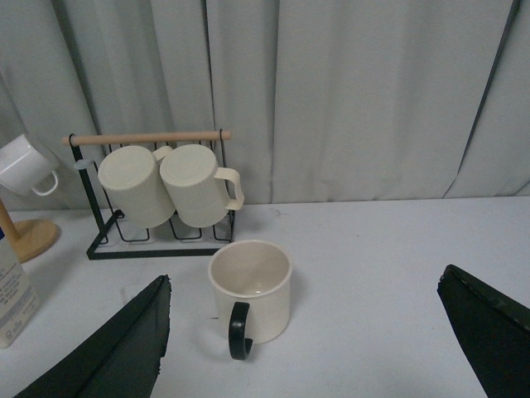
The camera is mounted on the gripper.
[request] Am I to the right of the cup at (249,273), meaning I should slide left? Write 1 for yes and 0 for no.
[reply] 1
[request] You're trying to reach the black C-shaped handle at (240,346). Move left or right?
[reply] That's left.
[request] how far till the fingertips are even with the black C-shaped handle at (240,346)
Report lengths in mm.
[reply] 132 mm more.
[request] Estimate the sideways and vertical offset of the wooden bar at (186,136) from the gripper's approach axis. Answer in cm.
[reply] Move the gripper 12.4 cm to the left and 8.7 cm down.
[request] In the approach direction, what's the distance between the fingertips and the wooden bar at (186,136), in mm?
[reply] About 389 mm.
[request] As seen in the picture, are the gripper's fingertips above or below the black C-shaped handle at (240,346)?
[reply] The gripper's fingertips appear above the black C-shaped handle at (240,346) in the picture.
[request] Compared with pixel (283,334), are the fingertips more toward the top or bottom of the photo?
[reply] The fingertips are closer to the top edge than pixel (283,334).
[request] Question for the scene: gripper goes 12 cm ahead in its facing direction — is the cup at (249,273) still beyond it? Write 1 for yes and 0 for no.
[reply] 1
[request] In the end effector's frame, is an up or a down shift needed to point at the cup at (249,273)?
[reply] To aim directly at the cup at (249,273), the end effector must shift, in its own frame, down.
